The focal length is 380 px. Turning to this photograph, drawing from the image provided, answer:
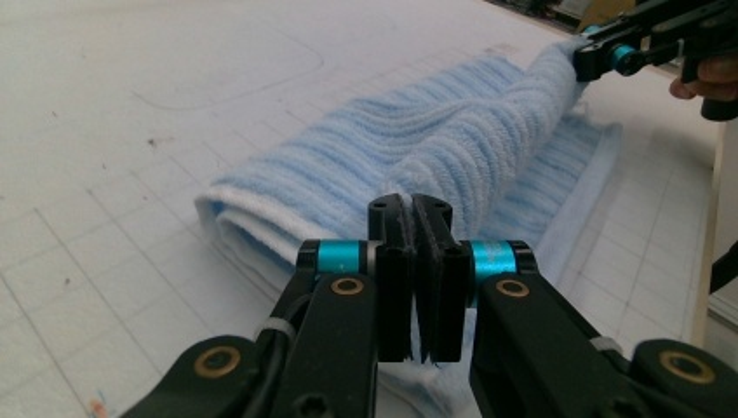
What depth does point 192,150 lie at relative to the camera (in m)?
0.203

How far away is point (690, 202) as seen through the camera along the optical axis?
0.825 ft

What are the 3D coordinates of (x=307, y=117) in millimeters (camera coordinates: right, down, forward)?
(-40, -59, 245)

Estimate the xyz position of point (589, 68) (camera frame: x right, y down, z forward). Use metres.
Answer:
(0.145, -0.092, 0.247)

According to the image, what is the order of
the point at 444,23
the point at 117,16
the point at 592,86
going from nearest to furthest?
the point at 117,16 → the point at 592,86 → the point at 444,23

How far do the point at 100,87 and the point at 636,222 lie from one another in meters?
0.336

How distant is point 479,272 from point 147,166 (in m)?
0.177

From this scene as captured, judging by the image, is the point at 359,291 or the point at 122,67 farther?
the point at 122,67

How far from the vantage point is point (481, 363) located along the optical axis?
0.075m

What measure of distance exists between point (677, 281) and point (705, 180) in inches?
5.31

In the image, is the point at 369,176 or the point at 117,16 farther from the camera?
the point at 117,16

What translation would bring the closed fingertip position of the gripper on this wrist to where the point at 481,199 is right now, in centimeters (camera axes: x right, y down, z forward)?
(4.1, -1.2, 5.6)

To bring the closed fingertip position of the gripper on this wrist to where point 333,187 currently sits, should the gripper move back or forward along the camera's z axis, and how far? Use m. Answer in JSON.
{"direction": "forward", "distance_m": 0.053}

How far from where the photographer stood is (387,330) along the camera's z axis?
8.1cm

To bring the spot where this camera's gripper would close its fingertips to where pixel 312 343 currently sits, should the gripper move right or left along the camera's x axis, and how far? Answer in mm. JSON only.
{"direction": "left", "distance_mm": 18}

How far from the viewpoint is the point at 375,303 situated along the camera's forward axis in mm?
67

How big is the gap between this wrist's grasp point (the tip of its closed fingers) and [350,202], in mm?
54

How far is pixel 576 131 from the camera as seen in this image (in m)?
0.284

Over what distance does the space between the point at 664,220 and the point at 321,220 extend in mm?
219

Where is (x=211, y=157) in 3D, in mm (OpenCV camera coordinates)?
(-84, -28, 202)

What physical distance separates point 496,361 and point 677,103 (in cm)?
45.1

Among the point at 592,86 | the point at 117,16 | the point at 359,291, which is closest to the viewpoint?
the point at 359,291

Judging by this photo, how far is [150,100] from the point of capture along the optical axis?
229 mm

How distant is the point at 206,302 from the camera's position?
0.469 feet

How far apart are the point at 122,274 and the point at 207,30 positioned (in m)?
0.245

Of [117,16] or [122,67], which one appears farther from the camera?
[117,16]

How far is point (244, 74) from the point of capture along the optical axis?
272 mm
